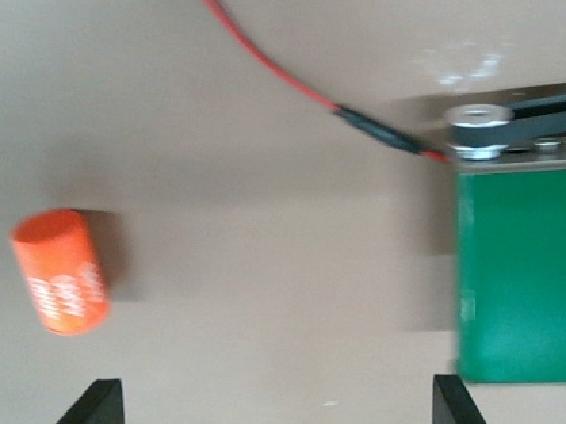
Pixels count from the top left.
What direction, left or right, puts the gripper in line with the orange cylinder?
left

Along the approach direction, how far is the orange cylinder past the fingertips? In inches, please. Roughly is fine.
8

